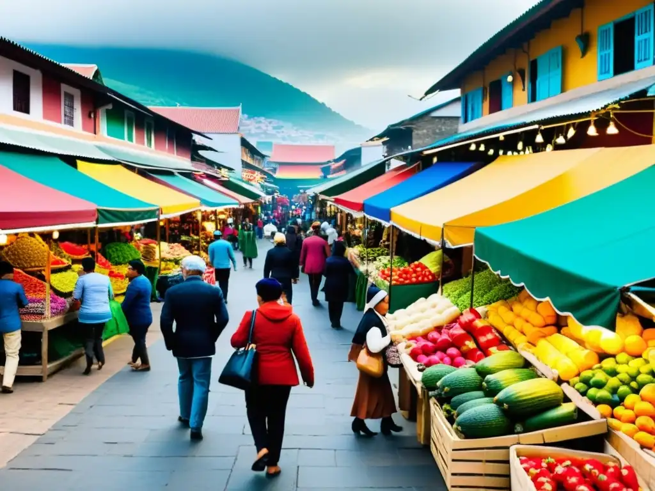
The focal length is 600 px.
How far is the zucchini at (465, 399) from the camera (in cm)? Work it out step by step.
Opposite edges: (449, 407), (482, 391)
Actual span ~ 32.5 cm
Span in pixels = sqrt((482 - 449)**2 + (407 - 391)**2) = 37 px
Distance from the camera = focal length * actual span / span in pixels = 600 * 32.5 / 37 = 527.0 cm
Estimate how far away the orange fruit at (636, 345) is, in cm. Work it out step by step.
Opposite edges: (623, 345), (647, 345)
Actual span ~ 19.0 cm
Span in pixels = 647 - 623 = 24 px
Distance from the camera = focal length * actual span / span in pixels = 600 * 19.0 / 24 = 475.0 cm
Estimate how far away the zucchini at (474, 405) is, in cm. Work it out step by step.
Opposite edges: (454, 413), (492, 398)
Actual span ~ 33.7 cm
Span in pixels = sqrt((492 - 454)**2 + (413 - 398)**2) = 41 px
Distance from the camera = focal length * actual span / span in pixels = 600 * 33.7 / 41 = 493.2 cm
